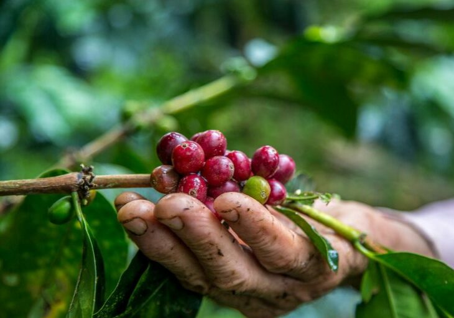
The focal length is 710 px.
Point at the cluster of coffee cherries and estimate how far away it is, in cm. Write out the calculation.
Position in the image: (219, 168)
Opposite edges: (159, 159), (291, 177)
Size in the image = sqrt((291 - 159)**2 + (177 - 159)**2) = 133 px
True size ~ 5.8 cm
Depth = focal length * true size / size in the image = 710 * 5.8 / 133 = 31.0 cm
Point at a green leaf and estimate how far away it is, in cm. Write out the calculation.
Position in the image: (313, 237)
Opposite edges: (279, 206), (338, 263)
Size in the image = sqrt((338 - 279)**2 + (263 - 206)**2) = 82 px
True size ~ 3.7 cm
Depth = focal length * true size / size in the image = 710 * 3.7 / 82 = 32.0 cm
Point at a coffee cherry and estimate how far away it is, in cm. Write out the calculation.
Position in the image: (188, 157)
Opposite edges: (176, 171), (199, 145)
Size in the image = sqrt((199 - 176)**2 + (171 - 145)**2) = 35 px
True size ~ 1.4 cm
Depth = focal length * true size / size in the image = 710 * 1.4 / 35 = 28.4 cm
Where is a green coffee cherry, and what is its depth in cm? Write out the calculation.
Position in the image: (61, 211)
Opposite edges: (51, 222), (71, 198)
Size in the image = sqrt((71 - 51)**2 + (222 - 198)**2) = 31 px
True size ~ 1.3 cm
Depth = focal length * true size / size in the image = 710 * 1.3 / 31 = 29.8 cm
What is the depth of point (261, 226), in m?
0.304
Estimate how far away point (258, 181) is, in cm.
30.9
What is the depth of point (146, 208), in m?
0.300
